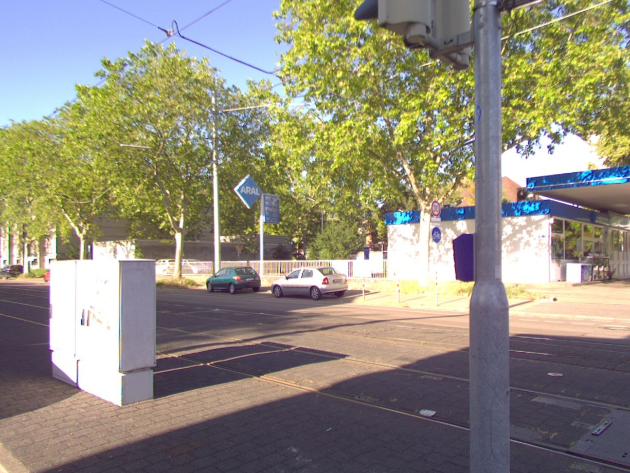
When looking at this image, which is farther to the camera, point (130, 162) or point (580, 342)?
point (130, 162)

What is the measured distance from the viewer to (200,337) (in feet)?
30.1

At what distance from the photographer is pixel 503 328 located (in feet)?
32.7

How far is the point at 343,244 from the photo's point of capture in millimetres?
31432

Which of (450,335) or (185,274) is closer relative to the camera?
(450,335)

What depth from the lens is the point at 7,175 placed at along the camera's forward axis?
1689 inches

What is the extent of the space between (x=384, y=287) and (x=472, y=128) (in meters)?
22.3

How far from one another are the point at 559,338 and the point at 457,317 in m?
5.08

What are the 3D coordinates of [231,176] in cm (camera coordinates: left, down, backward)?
(534, -380, -3243)

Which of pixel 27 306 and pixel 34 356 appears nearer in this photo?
pixel 34 356

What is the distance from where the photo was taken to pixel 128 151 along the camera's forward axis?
31.2 metres

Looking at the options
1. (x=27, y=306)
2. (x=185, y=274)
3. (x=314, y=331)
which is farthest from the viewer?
(x=185, y=274)

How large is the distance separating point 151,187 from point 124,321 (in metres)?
34.4

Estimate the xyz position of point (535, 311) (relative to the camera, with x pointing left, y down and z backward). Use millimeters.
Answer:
(-6951, 2276, -14649)

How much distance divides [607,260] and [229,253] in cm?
3804

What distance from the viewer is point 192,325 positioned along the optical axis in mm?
11134

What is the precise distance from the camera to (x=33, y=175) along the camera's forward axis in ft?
142

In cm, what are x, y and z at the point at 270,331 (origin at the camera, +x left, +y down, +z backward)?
(86, 184, -967)

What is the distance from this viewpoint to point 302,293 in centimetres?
2194

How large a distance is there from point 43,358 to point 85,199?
39.3 m

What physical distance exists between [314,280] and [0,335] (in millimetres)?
12709

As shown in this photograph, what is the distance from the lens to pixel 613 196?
78.6 feet

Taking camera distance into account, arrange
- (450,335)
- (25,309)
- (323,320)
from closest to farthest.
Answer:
(450,335), (323,320), (25,309)
